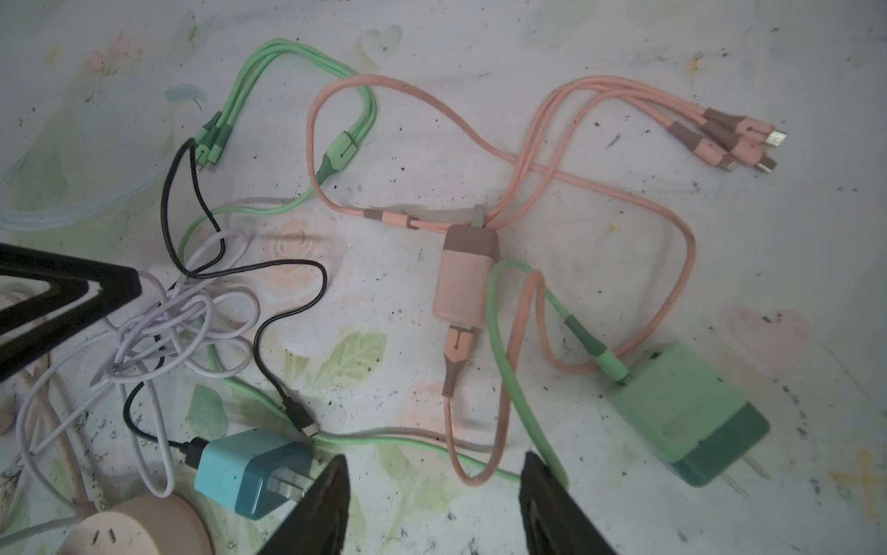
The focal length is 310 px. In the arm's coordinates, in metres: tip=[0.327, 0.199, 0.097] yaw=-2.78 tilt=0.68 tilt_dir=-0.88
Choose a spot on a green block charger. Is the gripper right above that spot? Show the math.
Green block charger: at (681, 408)
Spot straight below the gripper: (470, 413)
Error right in the picture ~ 0.095 m
Error up in the picture ~ 0.010 m
Picture right, in the arm's axes = (cos(yaw), sin(yaw)) = (cos(-2.78), sin(-2.78)) = (-0.935, -0.354)
Picture up, in the arm's axes = (-sin(yaw), cos(yaw)) = (0.354, -0.935)
Move = error right * picture right + error up * picture up = 0.095 * (-0.935, -0.354) + 0.010 * (0.354, -0.935) = (-0.085, -0.043) m
Goal = tip + move = (0.327, 0.199) + (-0.085, -0.043) = (0.242, 0.156) m
Length of the move = sqrt((-0.085)**2 + (-0.043)**2) = 0.095 m
Lined up (within 0.02 m)? 0.095 >= 0.02, so no
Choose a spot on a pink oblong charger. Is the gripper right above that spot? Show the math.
Pink oblong charger: at (464, 279)
Spot straight below the gripper: (470, 413)
Error right in the picture ~ 0.003 m
Error up in the picture ~ 0.065 m
Picture right, in the arm's axes = (cos(yaw), sin(yaw)) = (cos(-2.78), sin(-2.78)) = (-0.935, -0.354)
Picture up, in the arm's axes = (-sin(yaw), cos(yaw)) = (0.354, -0.935)
Move = error right * picture right + error up * picture up = 0.003 * (-0.935, -0.354) + 0.065 * (0.354, -0.935) = (0.020, -0.062) m
Goal = tip + move = (0.327, 0.199) + (0.020, -0.062) = (0.347, 0.137) m
Length of the move = sqrt(0.020**2 + (-0.062)**2) = 0.065 m
Lined up (within 0.02 m)? 0.065 >= 0.02, so no
